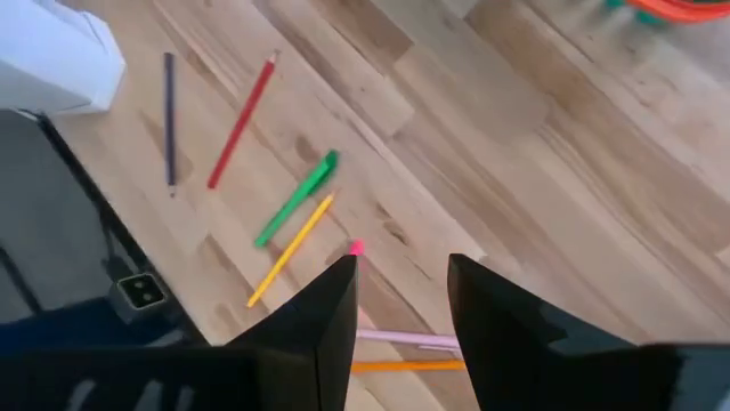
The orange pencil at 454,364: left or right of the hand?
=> right
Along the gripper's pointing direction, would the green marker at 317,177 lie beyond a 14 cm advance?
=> yes
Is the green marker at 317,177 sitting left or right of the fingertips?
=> left
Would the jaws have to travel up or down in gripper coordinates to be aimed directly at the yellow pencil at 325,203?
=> down
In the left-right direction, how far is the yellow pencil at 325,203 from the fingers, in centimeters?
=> left: 5.9 cm
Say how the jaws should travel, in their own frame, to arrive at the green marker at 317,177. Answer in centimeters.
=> left: 6.7 cm, down: 5.0 cm, forward: 27.3 cm
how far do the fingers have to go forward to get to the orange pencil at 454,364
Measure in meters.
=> around 0.183 m
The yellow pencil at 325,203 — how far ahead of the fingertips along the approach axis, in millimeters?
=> around 267 mm
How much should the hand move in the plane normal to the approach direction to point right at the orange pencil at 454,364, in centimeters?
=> right: 6.8 cm, down: 20.9 cm
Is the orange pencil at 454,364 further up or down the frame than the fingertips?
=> down
